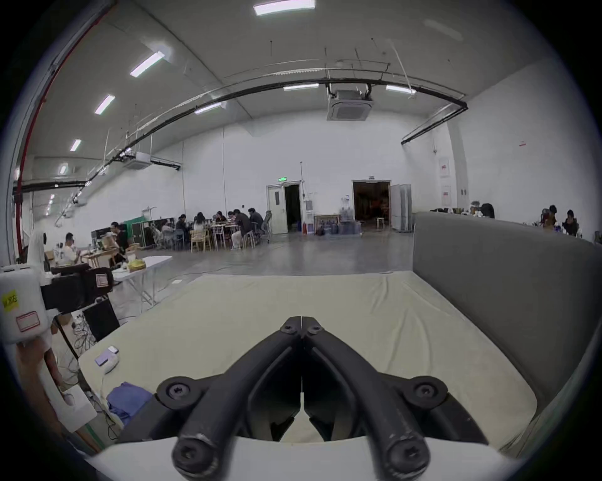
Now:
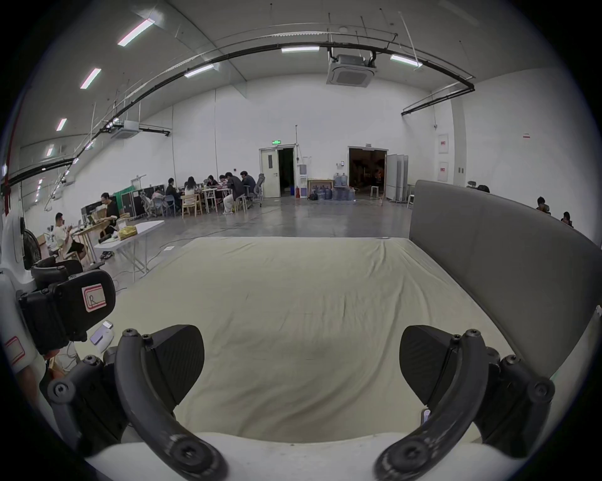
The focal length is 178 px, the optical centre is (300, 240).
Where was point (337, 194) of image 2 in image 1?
[343, 228]
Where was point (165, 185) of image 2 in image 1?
[174, 219]
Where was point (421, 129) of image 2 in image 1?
[422, 156]
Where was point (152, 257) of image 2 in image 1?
[160, 289]
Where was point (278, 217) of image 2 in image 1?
[286, 253]
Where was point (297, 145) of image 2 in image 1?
[302, 181]
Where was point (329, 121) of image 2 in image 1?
[332, 156]
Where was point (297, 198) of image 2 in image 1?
[304, 234]
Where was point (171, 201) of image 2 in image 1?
[180, 235]
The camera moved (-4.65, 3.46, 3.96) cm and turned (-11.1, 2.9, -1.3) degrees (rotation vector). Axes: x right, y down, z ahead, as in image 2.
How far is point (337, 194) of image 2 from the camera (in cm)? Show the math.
Match in image 1: (343, 228)
Lens distortion: small
Without the rotation = (343, 228) rotated by (11.1, -2.9, 1.3) degrees = (335, 194)
Parallax in x = 335 - 337 = -2 px, too small to triangulate
Estimated depth: about 614.5 cm
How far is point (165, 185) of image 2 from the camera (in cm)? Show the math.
Match in image 1: (174, 219)
Lens distortion: too large to triangulate
Estimated depth: about 703.4 cm
